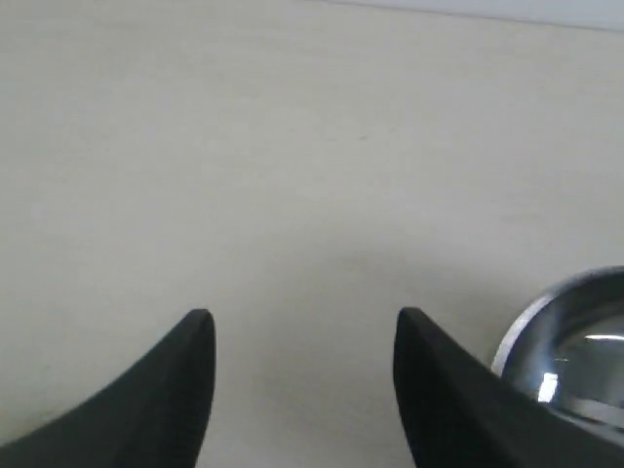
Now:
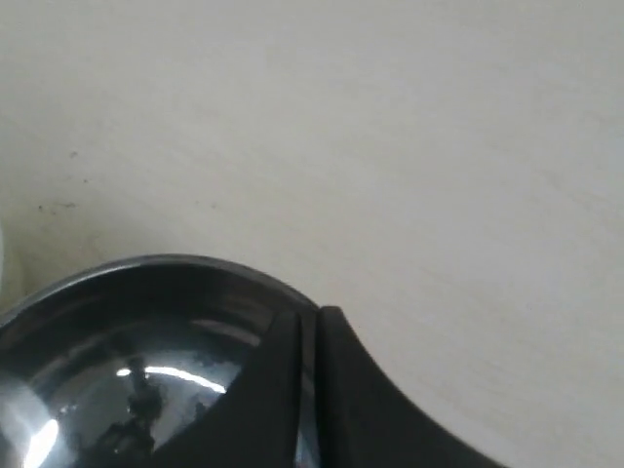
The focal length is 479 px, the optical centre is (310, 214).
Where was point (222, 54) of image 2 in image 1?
[145, 246]
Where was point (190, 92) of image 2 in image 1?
[126, 284]
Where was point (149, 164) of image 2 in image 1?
[106, 353]
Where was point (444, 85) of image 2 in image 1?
[312, 228]
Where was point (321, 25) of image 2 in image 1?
[214, 204]
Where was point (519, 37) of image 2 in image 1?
[358, 176]
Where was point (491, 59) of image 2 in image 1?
[342, 199]
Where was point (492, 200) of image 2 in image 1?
[365, 310]
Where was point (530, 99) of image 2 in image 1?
[376, 223]
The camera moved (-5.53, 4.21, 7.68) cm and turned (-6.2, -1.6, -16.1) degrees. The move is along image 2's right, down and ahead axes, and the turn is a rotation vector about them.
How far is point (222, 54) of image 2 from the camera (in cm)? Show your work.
Match in image 1: (145, 246)
Lens distortion: small
Corrected for the turn = (145, 246) rotated by (6.2, 1.6, 16.1) degrees = (164, 150)
Parallax in y = 150 - 54 = 96 px
Pixels from centre = 150 - 214 = -64 px
Depth = (focal length * move down - pixels from centre * move ahead) / parallax = (479 * 4.21 - (-64) * 7.68) / 96 = (2016.59 - (-491.52)) / 96 = 2508.11 / 96 = 26.1 cm
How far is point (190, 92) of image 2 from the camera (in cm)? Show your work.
Match in image 1: (126, 284)
Lens distortion: small
Corrected for the turn = (126, 284) rotated by (6.2, 1.6, 16.1) degrees = (137, 181)
Parallax in y = 181 - 92 = 89 px
Pixels from centre = 181 - 214 = -33 px
Depth = (focal length * move down - pixels from centre * move ahead) / parallax = (479 * 4.21 - (-33) * 7.68) / 89 = (2016.59 - (-253.44)) / 89 = 2270.03 / 89 = 25.5 cm
